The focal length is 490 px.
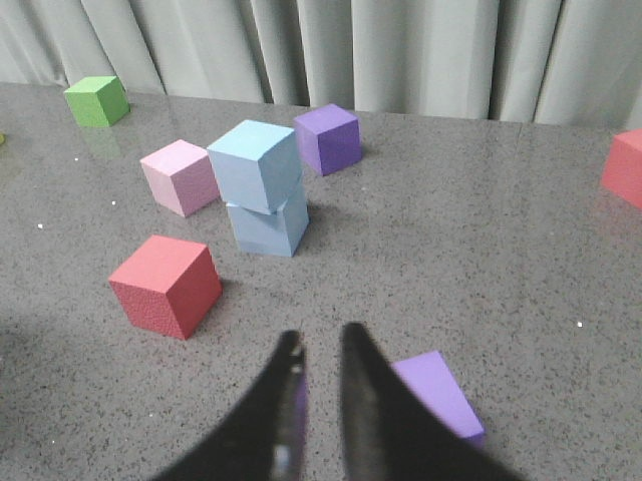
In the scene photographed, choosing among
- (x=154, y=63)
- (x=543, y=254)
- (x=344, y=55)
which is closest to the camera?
(x=543, y=254)

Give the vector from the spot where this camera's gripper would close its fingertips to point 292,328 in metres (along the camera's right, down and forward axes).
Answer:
(-0.025, 0.055, 0.314)

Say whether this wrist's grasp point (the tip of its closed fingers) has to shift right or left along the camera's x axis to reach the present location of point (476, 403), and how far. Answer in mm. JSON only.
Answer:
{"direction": "right", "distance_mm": 111}

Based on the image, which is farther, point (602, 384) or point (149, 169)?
point (149, 169)

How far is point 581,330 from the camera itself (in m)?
0.40

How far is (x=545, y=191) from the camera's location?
54.2 cm

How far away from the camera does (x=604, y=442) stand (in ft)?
1.06

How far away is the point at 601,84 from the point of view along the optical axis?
621 millimetres

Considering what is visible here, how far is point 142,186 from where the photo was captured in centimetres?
64.7

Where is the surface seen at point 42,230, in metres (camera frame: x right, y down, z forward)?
(-0.328, 0.002, 0.593)

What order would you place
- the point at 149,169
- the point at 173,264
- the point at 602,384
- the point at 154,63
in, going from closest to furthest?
the point at 602,384
the point at 173,264
the point at 149,169
the point at 154,63

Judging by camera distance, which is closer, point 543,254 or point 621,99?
point 543,254

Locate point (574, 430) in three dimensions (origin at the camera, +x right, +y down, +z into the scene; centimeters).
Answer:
(17.2, 13.5, 33.4)

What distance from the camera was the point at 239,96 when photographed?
829 millimetres

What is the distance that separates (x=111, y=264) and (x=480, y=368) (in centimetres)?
38.1

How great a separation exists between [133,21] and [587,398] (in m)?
0.82

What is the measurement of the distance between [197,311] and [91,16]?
637 mm

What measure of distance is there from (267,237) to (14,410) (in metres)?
0.25

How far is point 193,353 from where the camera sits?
0.42 m

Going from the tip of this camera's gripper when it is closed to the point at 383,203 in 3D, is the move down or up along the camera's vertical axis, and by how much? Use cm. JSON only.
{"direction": "up", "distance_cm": 6.0}

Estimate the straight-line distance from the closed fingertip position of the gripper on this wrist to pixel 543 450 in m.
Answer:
0.28

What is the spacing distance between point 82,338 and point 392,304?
28.1 centimetres

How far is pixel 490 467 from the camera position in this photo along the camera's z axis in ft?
0.20

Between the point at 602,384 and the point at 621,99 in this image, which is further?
the point at 621,99

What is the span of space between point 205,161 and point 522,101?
0.42 m

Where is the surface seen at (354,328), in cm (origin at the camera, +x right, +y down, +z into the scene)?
(0.8, 2.2, 11.2)

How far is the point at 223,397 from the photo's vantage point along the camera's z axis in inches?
15.12
